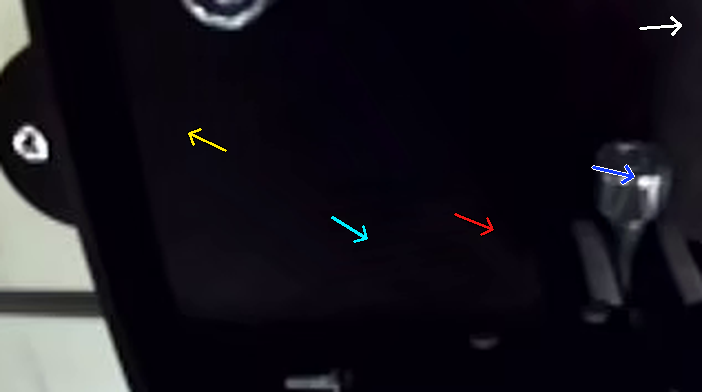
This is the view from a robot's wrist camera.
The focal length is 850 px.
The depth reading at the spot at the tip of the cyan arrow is 18 cm.
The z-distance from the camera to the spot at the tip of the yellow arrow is 17 cm.
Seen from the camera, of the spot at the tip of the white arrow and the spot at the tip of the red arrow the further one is the spot at the tip of the red arrow.
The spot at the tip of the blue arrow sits 16 cm from the camera.
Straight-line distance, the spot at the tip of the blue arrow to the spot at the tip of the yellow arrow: 9 cm.
